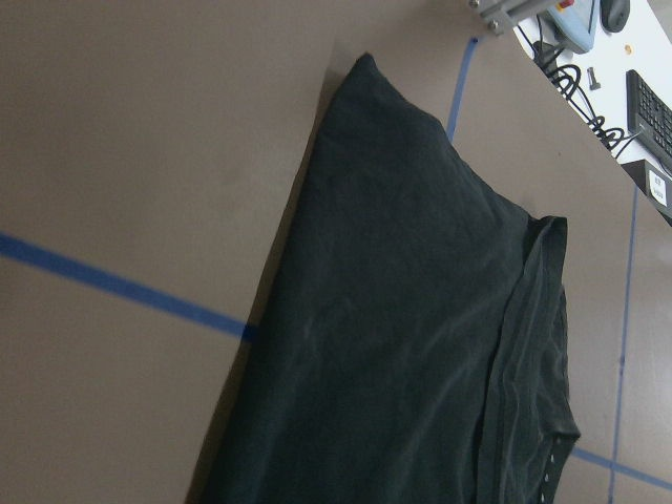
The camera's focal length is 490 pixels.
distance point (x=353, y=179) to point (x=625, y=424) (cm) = 51.5
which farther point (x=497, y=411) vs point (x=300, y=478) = point (x=497, y=411)
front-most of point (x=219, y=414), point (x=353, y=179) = point (x=219, y=414)
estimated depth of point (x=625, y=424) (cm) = 60.9
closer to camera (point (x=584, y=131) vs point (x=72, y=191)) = point (x=72, y=191)
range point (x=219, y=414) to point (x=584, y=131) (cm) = 53.9
